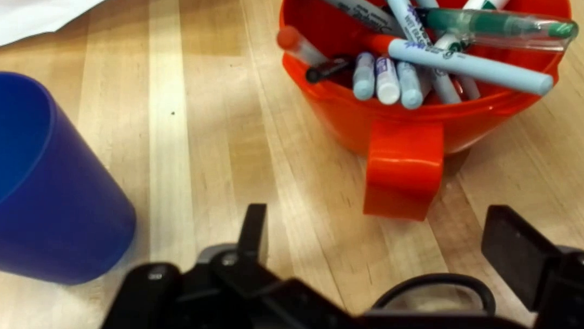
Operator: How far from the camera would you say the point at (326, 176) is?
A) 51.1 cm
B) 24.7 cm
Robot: B
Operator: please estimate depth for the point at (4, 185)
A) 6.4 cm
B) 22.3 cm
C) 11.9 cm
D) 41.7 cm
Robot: B
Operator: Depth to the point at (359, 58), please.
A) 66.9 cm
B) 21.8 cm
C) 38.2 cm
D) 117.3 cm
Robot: B
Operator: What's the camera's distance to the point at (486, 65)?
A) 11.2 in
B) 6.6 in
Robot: B
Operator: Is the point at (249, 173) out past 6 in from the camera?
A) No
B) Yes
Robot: B
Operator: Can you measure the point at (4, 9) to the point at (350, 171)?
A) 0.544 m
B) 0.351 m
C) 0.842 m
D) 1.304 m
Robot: B
